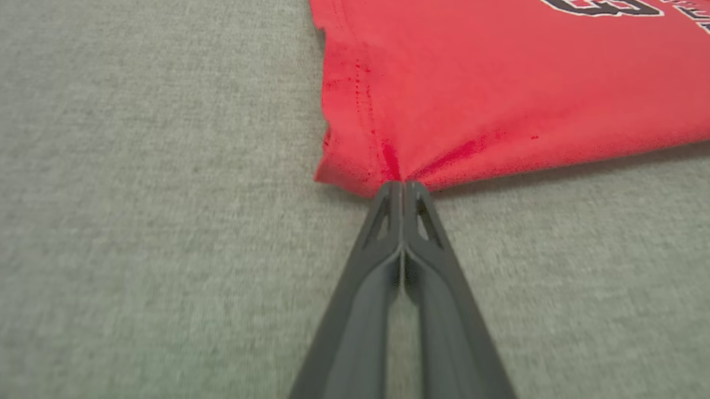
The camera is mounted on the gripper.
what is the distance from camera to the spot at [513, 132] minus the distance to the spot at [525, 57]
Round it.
About -1 inch
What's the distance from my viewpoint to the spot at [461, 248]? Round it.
About 4 inches
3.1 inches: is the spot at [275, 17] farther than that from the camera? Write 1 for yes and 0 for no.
1
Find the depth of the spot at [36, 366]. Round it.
About 3 inches
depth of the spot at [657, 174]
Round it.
About 5 inches
